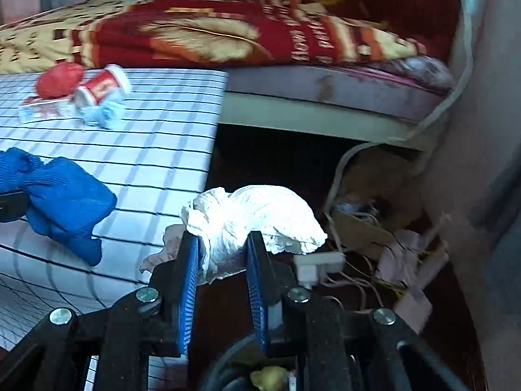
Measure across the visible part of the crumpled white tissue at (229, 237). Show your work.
Actual span: about 4.2 cm
Endpoints: (214, 188), (240, 271)
Apparent span = sqrt((240 - 214)^2 + (271 - 188)^2) = 87 px
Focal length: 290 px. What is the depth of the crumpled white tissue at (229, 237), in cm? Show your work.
Distance from the camera = focal length * actual span / apparent span = 290 * 4.2 / 87 = 14.0 cm
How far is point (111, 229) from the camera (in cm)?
25.5
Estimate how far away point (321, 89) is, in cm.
69.6
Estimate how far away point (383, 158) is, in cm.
85.2
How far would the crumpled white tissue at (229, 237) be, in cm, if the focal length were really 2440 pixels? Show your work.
Distance from the camera = focal length * actual span / apparent span = 2440 * 4.2 / 87 = 117.8 cm
